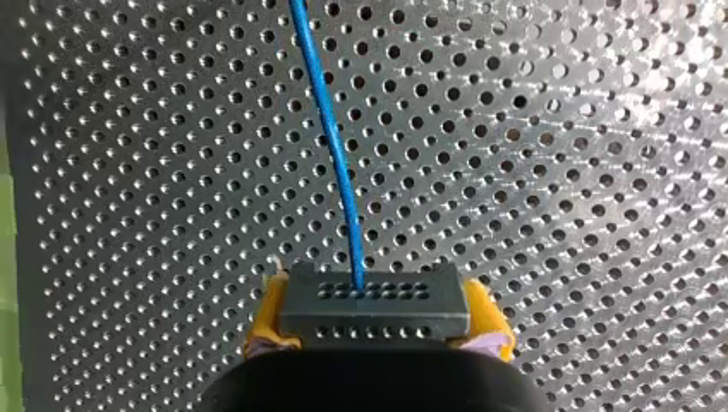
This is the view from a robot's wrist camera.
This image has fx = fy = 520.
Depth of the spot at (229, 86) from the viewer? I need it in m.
I'd say 0.341 metres.
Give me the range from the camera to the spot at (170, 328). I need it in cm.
I'd say 40.6 centimetres.
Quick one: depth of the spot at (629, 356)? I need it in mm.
The depth is 355 millimetres.
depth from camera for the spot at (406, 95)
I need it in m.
Around 0.325 metres.
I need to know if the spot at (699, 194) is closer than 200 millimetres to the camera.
no
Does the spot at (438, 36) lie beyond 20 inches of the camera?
no
